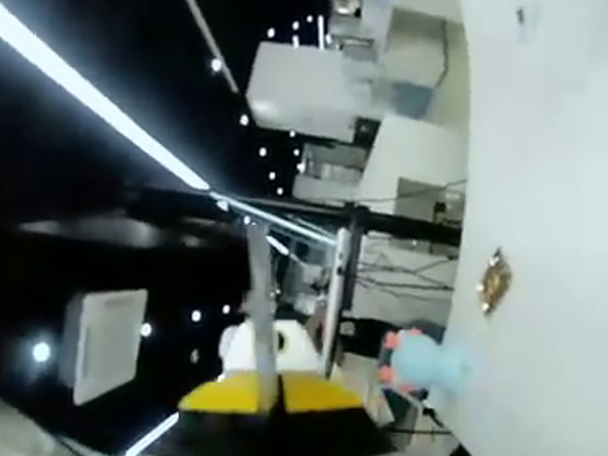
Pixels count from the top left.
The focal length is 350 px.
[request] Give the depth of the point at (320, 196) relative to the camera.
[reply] ~555 cm.
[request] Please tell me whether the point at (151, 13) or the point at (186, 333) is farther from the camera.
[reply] The point at (186, 333).
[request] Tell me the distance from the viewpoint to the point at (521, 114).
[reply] ~33 cm.
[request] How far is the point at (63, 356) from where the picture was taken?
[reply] ~207 cm.
